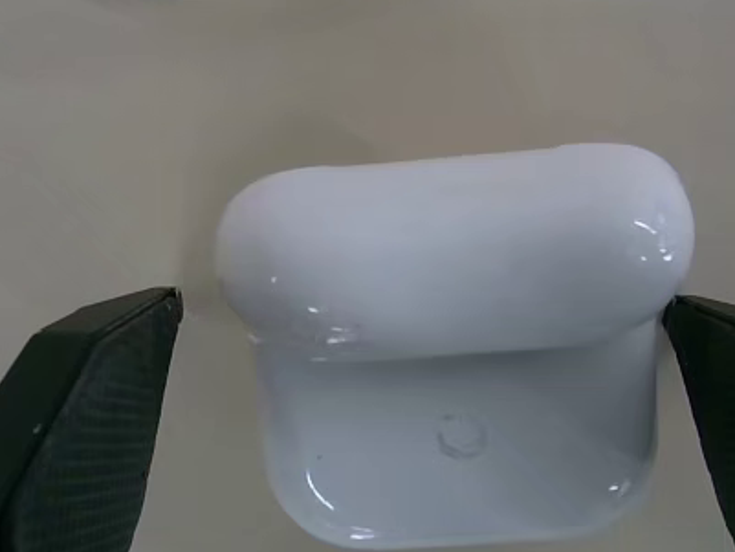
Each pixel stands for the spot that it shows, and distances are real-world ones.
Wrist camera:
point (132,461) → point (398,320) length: 35 mm
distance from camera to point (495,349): 88 mm
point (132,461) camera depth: 83 mm
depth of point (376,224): 82 mm
